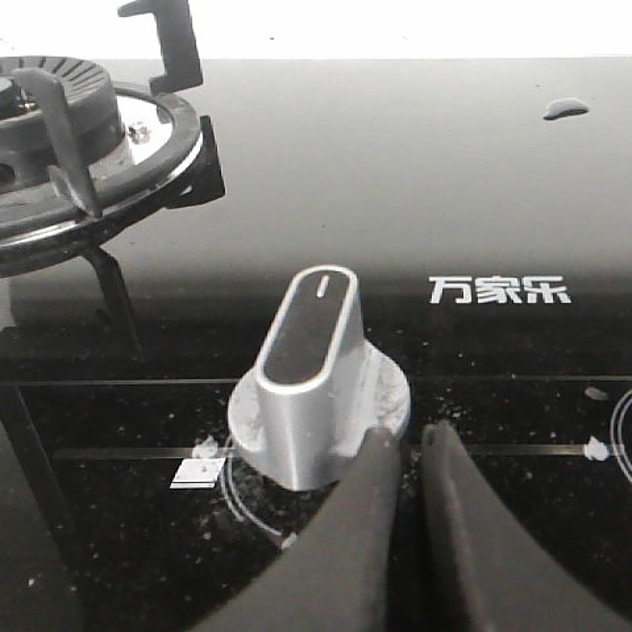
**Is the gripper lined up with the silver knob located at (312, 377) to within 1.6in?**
Yes.

